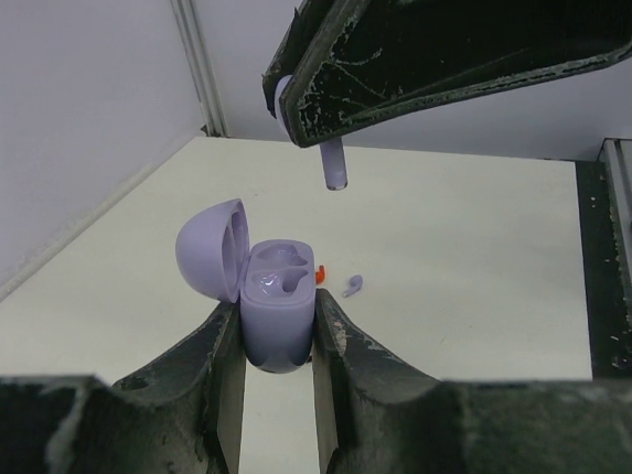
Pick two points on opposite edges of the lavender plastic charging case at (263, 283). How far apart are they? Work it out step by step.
Real size ≈ 4.6 cm
Endpoints: (205, 210), (310, 342)
Size in pixels = sqrt((310 - 205)^2 + (342 - 210)^2) = 169 px
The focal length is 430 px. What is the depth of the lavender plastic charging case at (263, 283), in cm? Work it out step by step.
Depth = focal length * real size / size in pixels = 430 * 4.6 / 169 = 11.7 cm
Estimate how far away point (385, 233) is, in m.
0.58
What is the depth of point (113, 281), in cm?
58.9
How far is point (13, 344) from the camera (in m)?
0.52
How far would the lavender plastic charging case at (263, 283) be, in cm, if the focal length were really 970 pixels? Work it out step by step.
Depth = focal length * real size / size in pixels = 970 * 4.6 / 169 = 26.4 cm
